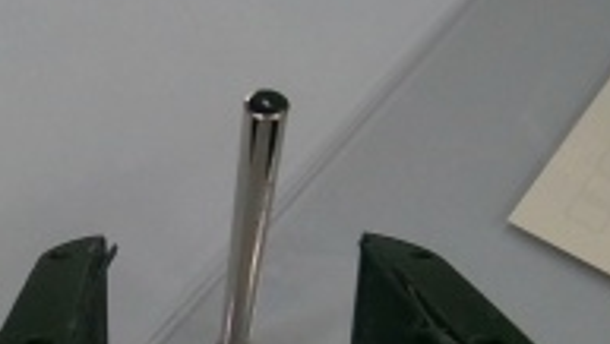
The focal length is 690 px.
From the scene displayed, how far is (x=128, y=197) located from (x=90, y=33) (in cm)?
7.1

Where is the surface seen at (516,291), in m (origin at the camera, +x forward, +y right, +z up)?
(0.164, 0.046, -0.027)

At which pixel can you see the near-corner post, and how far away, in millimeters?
(251,231), 113 millimeters

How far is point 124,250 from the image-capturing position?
0.516 ft

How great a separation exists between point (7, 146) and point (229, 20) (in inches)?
3.33

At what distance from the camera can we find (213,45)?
0.216m

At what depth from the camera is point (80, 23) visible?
217 millimetres

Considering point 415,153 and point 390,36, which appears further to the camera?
point 390,36

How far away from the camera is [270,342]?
0.146 m

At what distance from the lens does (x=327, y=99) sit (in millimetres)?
204

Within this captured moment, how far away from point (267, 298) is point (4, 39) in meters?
0.124

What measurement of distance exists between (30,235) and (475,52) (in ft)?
0.469

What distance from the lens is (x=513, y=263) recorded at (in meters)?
0.169

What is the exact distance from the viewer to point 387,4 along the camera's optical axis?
0.239 m

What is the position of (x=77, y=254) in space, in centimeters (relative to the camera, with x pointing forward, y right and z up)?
(9.2, -3.2, -1.1)

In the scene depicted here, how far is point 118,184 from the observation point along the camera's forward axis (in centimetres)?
17.2

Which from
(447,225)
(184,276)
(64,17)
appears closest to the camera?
(184,276)
